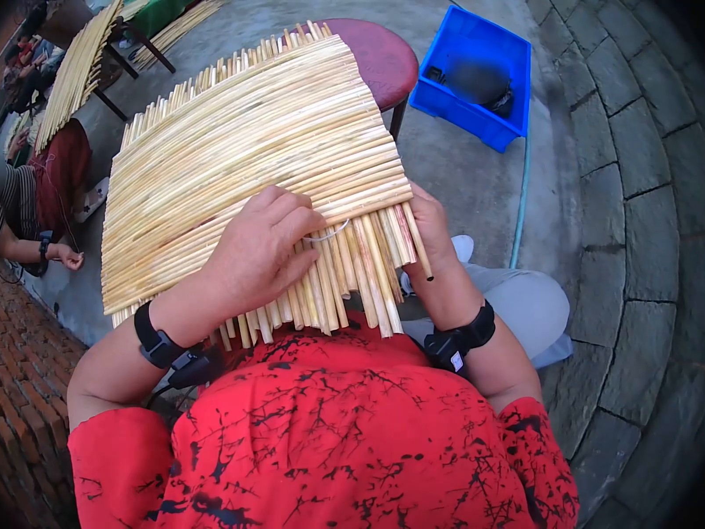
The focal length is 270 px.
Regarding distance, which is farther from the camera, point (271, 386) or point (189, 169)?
point (189, 169)

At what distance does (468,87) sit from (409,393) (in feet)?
3.51

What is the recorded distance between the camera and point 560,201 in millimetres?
836

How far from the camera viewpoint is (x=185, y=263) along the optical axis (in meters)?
0.29

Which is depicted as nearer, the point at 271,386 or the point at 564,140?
the point at 271,386

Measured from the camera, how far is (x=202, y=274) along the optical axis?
205 millimetres

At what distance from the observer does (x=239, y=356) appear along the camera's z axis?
11.20 inches

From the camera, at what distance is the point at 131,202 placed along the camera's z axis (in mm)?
330

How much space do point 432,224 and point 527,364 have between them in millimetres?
219

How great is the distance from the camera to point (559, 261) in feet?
2.59

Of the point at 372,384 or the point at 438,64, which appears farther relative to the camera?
the point at 438,64

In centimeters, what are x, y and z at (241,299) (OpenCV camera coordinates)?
(-8.9, 2.8, 20.4)

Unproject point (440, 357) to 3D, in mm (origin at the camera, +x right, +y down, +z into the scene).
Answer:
(92, 95, 258)

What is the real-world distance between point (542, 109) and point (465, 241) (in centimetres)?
86.5

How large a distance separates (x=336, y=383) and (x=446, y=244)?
0.583 ft

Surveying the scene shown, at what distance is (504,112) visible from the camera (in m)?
0.79

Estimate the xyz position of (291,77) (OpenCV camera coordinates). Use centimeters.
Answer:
(-8.5, -27.1, 31.7)

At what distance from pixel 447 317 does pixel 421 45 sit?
1348 millimetres

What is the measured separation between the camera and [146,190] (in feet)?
1.09

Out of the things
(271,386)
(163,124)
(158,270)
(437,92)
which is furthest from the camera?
(437,92)

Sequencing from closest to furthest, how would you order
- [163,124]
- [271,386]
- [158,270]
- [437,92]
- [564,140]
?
[271,386] → [158,270] → [163,124] → [437,92] → [564,140]

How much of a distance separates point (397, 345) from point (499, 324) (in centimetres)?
12.9

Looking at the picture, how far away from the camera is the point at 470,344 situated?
0.28 m
